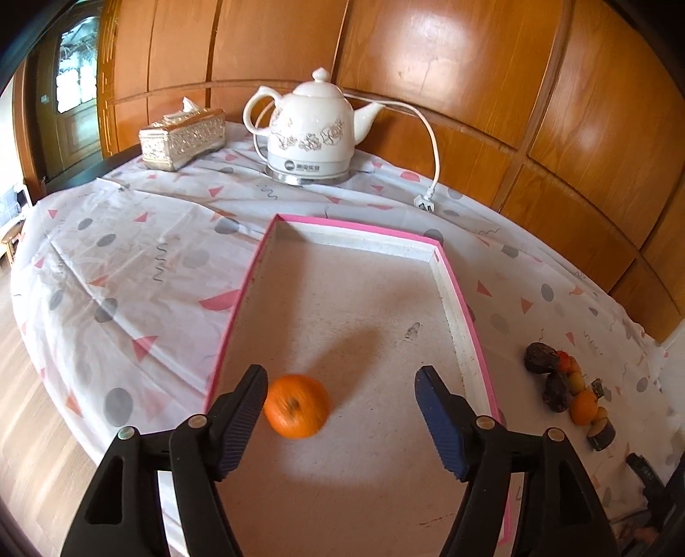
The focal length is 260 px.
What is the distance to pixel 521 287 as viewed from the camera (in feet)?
1.055

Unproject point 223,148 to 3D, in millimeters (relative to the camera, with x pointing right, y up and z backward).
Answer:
(-261, 334, -477)

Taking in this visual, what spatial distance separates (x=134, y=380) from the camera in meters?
0.145

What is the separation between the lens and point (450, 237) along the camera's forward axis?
0.331 meters

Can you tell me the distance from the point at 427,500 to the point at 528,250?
449mm

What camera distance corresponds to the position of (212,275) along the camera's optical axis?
23.3 cm

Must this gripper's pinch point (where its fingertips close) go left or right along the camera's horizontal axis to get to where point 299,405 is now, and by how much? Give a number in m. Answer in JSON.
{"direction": "left", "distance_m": 0.022}

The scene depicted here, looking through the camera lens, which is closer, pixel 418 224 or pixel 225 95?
pixel 418 224

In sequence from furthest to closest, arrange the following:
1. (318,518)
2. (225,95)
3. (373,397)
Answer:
(225,95) > (373,397) > (318,518)

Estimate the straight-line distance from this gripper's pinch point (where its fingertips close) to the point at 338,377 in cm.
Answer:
5.8

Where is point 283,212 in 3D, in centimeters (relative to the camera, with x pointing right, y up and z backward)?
(-7.1, 10.7, -31.2)

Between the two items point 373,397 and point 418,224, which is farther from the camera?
point 418,224

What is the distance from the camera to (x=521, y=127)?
0.308m

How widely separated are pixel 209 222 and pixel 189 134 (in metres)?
0.278

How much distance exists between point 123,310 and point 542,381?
43.1cm

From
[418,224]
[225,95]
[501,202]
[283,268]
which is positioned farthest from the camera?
[225,95]

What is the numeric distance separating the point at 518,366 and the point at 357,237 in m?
0.226

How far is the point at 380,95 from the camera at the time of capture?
384mm

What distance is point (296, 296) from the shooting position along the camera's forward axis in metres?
0.228

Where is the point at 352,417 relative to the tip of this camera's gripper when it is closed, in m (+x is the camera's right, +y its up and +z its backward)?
(0.009, -0.045, -0.034)

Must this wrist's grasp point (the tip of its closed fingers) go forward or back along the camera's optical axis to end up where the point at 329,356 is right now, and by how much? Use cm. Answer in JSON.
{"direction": "forward", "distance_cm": 6.4}

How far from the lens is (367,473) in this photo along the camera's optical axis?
0.139 m

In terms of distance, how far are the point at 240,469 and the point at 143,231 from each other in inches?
11.94

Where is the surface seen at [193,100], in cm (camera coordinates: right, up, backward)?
(-42.5, 57.0, -50.7)

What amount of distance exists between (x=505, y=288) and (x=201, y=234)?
39.8 cm

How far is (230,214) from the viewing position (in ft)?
0.987

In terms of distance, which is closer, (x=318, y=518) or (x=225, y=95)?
(x=318, y=518)
